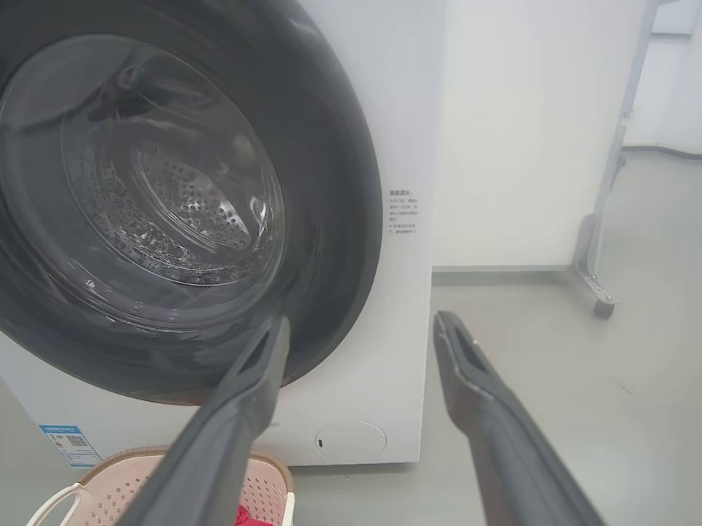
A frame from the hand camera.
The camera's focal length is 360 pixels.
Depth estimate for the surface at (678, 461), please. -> Its depth is about 458 mm.
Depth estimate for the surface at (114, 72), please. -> Its depth is about 311 mm.
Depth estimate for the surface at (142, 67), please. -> Its depth is about 308 mm.
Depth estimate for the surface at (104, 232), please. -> Its depth is about 401 mm.
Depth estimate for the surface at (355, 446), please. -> Its depth is about 519 mm.
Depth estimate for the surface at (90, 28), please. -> Its depth is about 285 mm.
